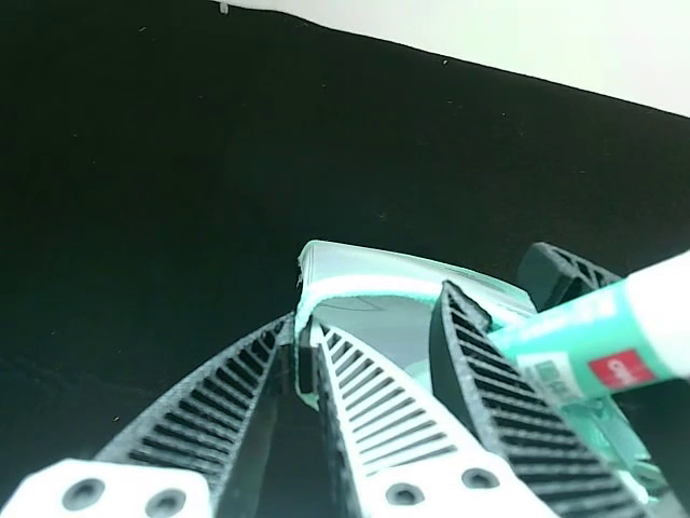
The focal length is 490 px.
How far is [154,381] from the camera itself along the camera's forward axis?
27.5cm

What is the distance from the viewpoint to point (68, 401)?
0.27 metres

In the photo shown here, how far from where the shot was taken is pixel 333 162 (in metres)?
0.32

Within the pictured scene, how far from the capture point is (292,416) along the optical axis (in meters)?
0.28

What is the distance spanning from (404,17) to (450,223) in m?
0.15

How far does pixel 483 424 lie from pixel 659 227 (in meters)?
0.30

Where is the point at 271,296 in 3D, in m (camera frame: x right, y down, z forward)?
(-0.044, 0.022, 0.293)

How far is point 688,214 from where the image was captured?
1.111 feet

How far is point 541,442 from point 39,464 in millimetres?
267

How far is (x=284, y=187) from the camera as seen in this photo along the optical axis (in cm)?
31.0

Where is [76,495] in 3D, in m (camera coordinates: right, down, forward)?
(-0.040, 0.035, 0.072)

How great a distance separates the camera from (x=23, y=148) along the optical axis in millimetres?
296

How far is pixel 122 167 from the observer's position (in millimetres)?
301

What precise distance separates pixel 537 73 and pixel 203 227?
25.4 cm

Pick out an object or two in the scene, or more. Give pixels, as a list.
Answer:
- pouch [372, 278]
